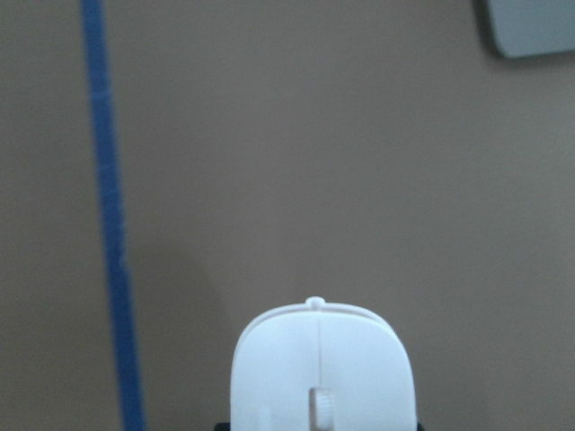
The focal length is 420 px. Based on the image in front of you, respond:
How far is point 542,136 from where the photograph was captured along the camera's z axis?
26.1 cm

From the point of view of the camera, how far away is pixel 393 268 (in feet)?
0.752

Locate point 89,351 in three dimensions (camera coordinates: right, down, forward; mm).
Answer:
(-91, 62, 192)

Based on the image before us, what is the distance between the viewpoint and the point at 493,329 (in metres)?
0.240

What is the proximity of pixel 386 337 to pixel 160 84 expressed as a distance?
159mm

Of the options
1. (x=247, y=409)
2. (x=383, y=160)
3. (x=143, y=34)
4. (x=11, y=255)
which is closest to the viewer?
(x=247, y=409)

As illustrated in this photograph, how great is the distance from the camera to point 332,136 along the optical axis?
227 mm

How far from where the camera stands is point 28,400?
185 mm

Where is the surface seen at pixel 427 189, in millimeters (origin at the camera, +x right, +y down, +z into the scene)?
(80, -16, 238)

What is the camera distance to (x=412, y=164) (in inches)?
9.33

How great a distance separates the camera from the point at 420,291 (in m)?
0.232

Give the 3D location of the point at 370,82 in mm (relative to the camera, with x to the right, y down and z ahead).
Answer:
(47, -76, 235)

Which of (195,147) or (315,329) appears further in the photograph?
(195,147)

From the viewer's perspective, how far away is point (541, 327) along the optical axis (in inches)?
9.74

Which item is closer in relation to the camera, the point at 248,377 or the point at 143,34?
the point at 248,377

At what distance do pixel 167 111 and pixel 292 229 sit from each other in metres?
0.086

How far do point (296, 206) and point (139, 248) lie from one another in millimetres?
80

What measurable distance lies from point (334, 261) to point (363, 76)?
0.344ft

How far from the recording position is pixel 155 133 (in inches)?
8.12

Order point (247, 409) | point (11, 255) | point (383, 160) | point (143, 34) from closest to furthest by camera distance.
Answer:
point (247, 409) < point (11, 255) < point (143, 34) < point (383, 160)

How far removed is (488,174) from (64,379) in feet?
0.818

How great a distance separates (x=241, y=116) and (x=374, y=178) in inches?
3.13
